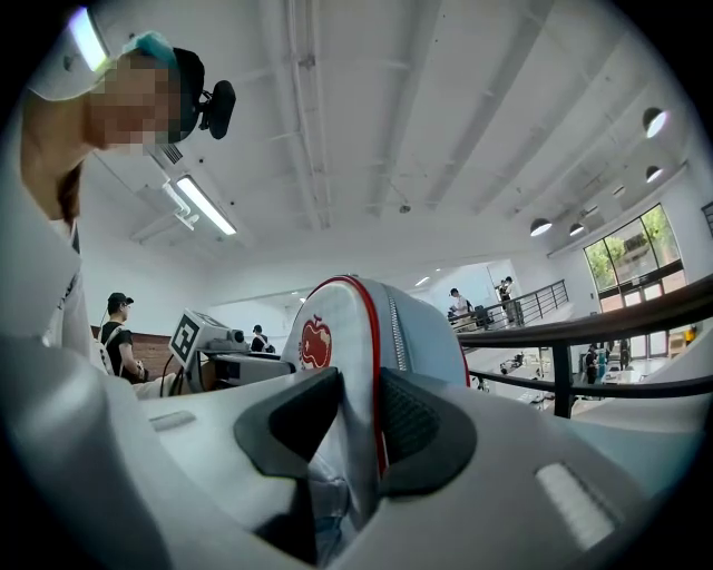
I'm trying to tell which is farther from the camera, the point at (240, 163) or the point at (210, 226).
the point at (210, 226)

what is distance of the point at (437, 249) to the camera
12.9 feet

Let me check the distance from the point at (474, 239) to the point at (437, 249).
4.4 feet

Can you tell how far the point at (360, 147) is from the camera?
7.2 feet

